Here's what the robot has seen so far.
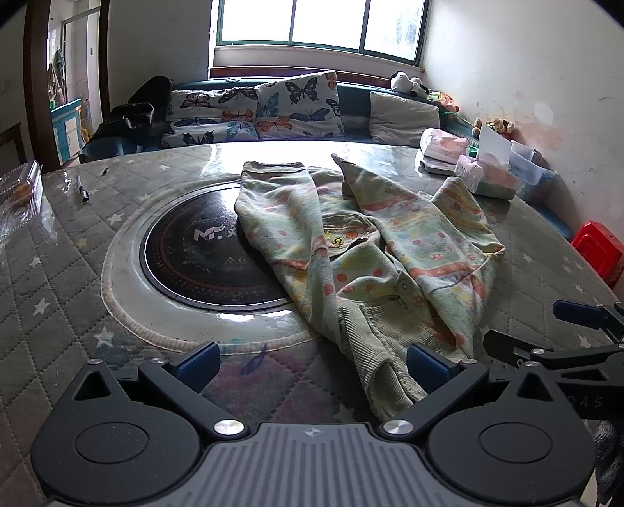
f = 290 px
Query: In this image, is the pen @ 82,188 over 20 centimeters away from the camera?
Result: yes
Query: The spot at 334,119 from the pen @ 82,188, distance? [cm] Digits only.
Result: 173.8
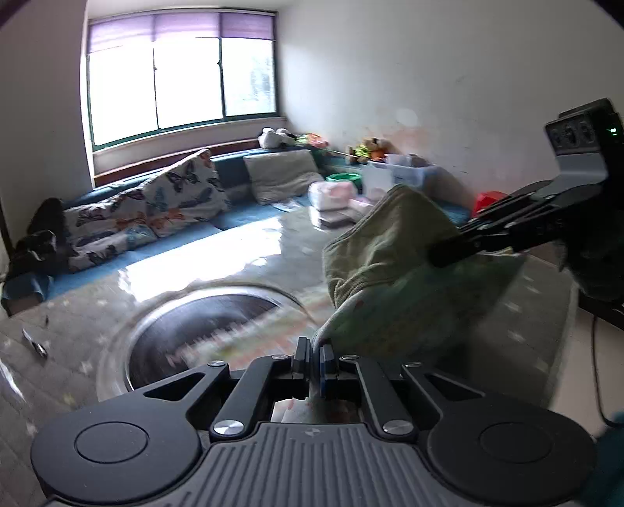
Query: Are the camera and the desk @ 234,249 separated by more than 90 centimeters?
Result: no
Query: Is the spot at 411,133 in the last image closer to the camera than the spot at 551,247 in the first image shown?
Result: no
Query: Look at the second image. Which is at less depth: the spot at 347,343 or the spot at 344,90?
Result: spot at 347,343
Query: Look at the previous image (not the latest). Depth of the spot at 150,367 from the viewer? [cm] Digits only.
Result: 8.4
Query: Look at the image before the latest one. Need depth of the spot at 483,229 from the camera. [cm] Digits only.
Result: 35.7
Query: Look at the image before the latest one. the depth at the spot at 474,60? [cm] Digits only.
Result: 164.7
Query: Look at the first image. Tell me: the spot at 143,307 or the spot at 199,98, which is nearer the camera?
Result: spot at 143,307
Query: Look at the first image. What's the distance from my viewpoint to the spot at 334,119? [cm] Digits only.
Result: 174.8
